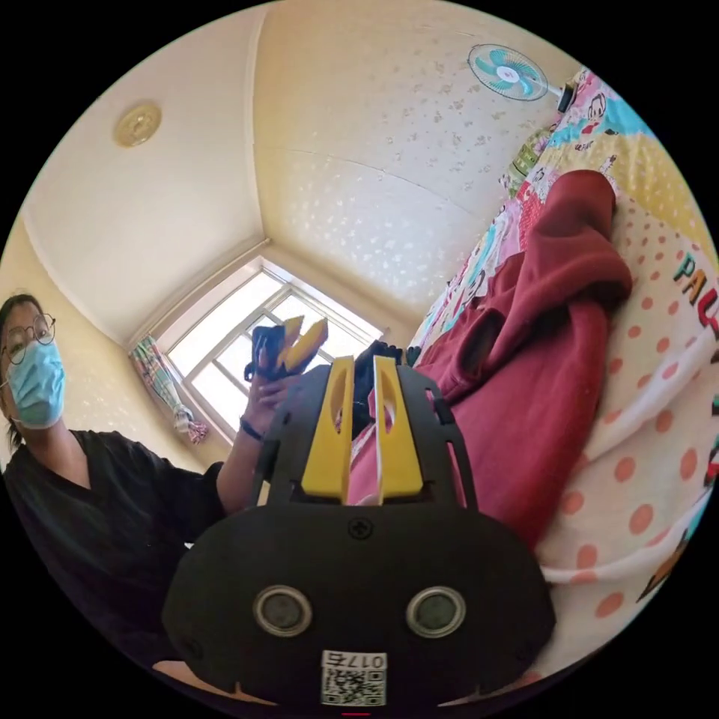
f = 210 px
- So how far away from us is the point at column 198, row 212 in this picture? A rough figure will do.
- 153 cm
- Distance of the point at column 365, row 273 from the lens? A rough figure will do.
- 223 cm
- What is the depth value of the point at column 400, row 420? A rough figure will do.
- 8 cm
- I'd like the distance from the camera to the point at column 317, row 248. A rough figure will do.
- 231 cm
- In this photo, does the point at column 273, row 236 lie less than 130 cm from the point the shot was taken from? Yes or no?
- No
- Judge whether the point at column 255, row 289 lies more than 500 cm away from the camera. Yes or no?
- No
